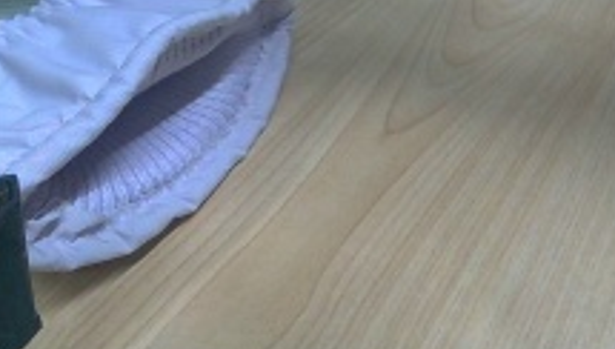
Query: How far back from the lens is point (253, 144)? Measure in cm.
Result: 18.2
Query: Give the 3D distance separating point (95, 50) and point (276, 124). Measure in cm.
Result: 6.0
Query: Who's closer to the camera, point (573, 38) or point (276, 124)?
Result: point (276, 124)
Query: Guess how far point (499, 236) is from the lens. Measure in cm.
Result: 16.4
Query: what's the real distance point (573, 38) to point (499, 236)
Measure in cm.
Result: 11.3
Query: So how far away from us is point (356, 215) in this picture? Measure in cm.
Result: 16.5
